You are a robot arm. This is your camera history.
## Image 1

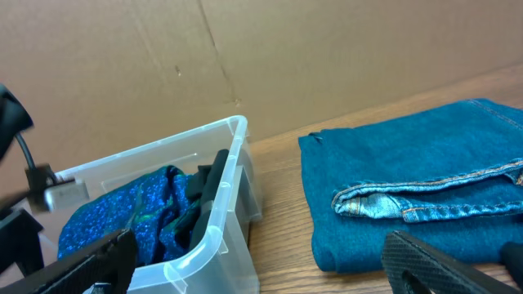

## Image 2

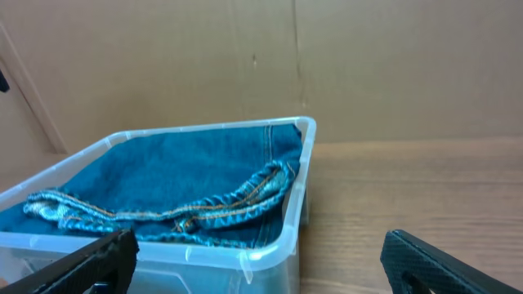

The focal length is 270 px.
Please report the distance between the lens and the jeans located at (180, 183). ~32.6 centimeters
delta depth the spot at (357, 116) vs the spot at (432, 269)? ~52.3 centimeters
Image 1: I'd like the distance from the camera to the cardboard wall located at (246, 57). ~57.3 centimeters
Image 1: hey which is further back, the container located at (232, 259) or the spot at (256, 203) the spot at (256, 203)
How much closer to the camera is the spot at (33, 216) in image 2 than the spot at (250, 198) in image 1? 9.8 centimeters
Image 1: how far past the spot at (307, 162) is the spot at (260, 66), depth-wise ~20.6 centimeters
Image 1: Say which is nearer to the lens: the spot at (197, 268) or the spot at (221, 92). the spot at (197, 268)
